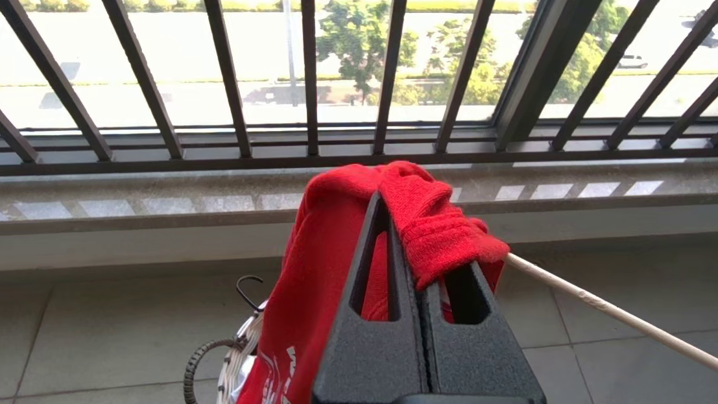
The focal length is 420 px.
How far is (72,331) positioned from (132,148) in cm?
45.6

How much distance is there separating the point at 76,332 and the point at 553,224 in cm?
111.8

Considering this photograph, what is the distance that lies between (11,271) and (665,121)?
59.09 inches

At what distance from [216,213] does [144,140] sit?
7.92 inches

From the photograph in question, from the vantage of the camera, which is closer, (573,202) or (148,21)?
(148,21)

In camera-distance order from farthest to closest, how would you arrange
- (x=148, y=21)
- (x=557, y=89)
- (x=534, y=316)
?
1. (x=534, y=316)
2. (x=557, y=89)
3. (x=148, y=21)

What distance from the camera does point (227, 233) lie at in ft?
2.89

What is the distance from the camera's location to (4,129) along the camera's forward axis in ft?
2.36

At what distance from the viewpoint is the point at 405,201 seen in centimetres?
11.9

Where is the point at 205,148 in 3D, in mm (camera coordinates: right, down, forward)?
(-296, -103, 827)

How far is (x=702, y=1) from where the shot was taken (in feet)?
2.23

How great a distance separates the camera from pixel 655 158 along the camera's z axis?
3.095 feet

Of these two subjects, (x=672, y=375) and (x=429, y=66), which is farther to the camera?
(x=672, y=375)

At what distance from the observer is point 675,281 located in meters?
1.09

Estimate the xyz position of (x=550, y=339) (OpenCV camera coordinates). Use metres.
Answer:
(0.458, 0.329, 0.985)

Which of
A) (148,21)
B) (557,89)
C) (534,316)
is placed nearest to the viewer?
(148,21)

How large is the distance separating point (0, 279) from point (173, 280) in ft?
1.21

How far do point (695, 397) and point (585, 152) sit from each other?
623 millimetres

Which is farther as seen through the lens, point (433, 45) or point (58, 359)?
point (58, 359)

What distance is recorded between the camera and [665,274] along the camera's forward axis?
1101mm

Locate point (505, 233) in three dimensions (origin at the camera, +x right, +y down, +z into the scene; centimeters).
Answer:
(35.4, 7.6, 100.7)

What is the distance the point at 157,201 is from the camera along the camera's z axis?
815mm

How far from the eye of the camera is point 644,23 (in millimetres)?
666
